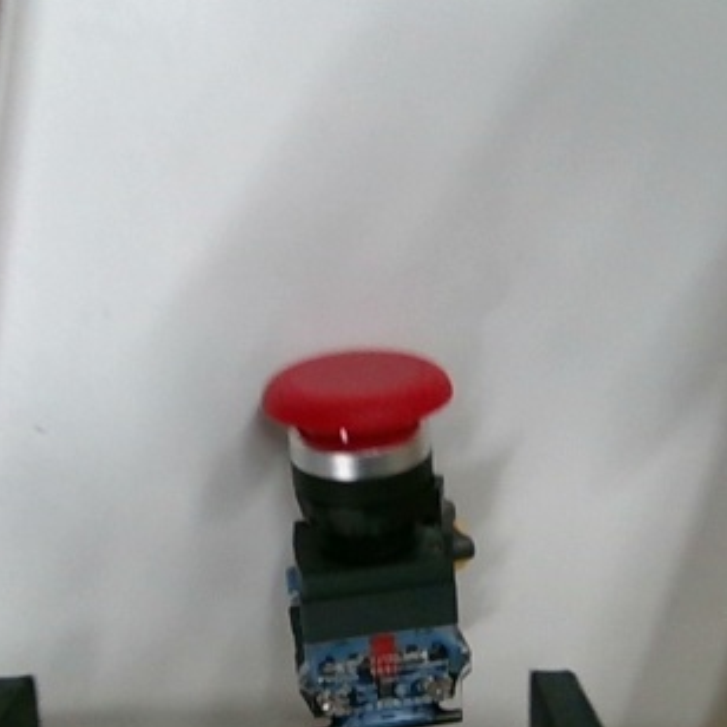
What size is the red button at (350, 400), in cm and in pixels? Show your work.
Real size ~ 4.1 cm
Opposite edges: (265, 408), (451, 392)
Size in the image = sqrt((451 - 265)**2 + (408 - 392)**2) = 187 px
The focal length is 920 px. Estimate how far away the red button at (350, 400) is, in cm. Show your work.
Distance = focal length * real size / size in the image = 920 * 4.1 / 187 = 20.2 cm
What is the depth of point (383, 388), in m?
0.197
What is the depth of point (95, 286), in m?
0.204
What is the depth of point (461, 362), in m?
0.220
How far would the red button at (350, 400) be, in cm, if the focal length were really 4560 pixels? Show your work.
Distance = focal length * real size / size in the image = 4560 * 4.1 / 187 = 100.0 cm
